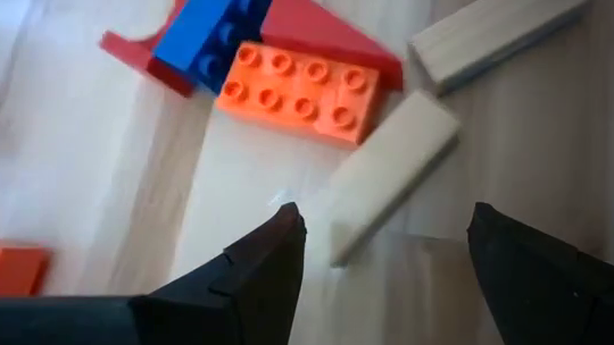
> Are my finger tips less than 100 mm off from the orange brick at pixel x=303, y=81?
yes
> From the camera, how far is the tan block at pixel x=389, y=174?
142 mm
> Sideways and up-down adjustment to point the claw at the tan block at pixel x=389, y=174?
right by 4 mm; up by 2 mm
